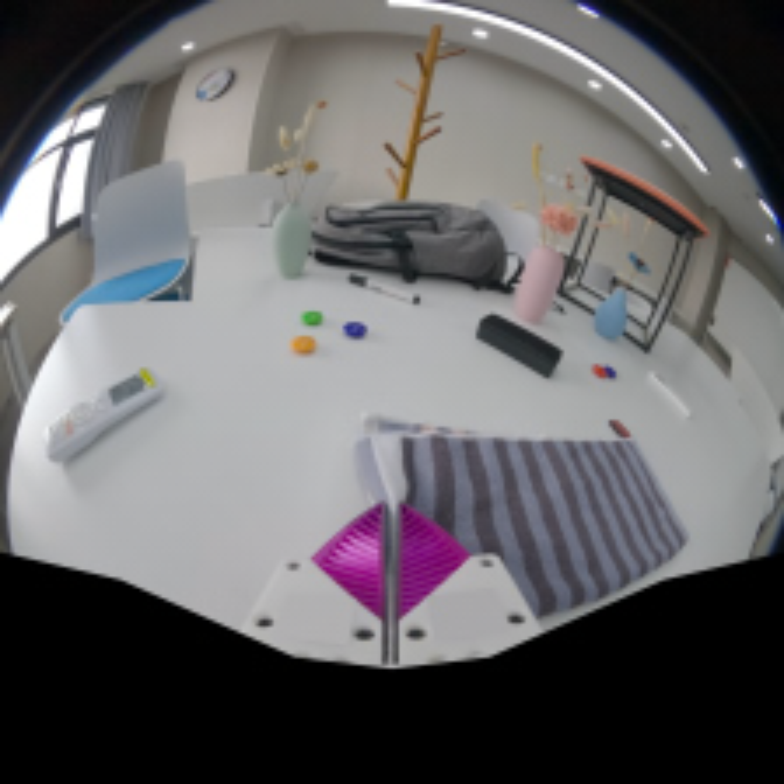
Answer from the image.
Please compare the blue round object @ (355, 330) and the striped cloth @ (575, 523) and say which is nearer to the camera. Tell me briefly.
the striped cloth
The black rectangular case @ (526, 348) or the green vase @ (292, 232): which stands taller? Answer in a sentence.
It's the green vase.
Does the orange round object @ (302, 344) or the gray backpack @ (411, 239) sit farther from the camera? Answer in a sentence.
The gray backpack is deeper.
